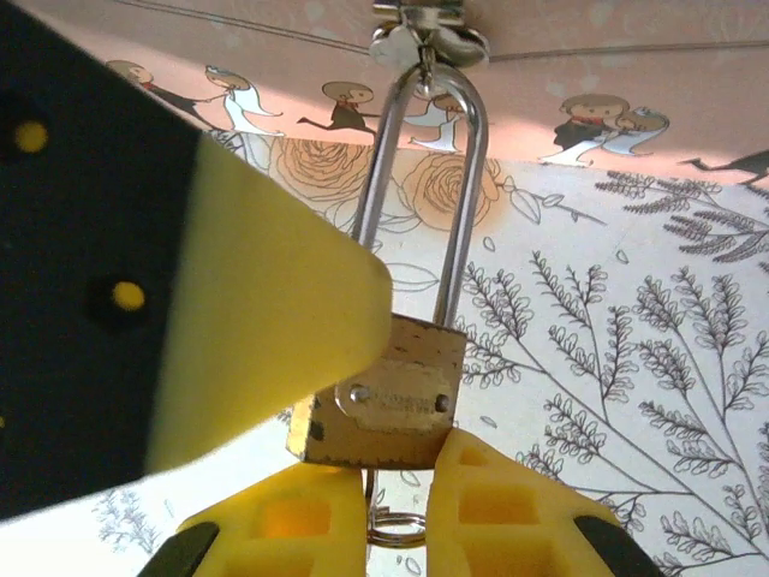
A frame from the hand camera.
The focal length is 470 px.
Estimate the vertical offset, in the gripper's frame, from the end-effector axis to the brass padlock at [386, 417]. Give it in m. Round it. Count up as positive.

+0.02

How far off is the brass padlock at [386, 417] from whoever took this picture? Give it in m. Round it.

0.08

